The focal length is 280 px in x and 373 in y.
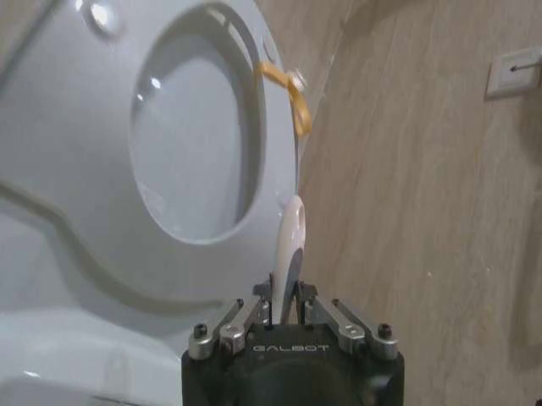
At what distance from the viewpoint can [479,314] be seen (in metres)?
0.482

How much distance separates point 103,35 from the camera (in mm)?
289

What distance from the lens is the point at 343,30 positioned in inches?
44.41

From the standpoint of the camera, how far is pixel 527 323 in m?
0.436

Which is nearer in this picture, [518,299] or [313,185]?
[518,299]

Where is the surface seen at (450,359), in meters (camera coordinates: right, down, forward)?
(0.325, 0.208, 0.487)

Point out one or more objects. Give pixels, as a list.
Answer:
- brush (288, 245)

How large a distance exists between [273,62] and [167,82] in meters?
0.193

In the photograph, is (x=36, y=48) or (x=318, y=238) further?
(x=318, y=238)

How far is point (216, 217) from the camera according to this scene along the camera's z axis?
1.470 ft

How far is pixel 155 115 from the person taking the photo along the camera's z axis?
40.1 cm

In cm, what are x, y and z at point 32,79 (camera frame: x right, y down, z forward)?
(-21.9, -8.8, 25.1)

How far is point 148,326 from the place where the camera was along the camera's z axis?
37.2cm

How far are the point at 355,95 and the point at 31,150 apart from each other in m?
0.891

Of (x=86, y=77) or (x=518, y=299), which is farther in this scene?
(x=518, y=299)

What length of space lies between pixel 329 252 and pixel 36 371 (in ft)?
2.076

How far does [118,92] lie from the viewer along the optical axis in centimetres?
29.7

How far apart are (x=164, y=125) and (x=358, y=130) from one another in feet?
2.096
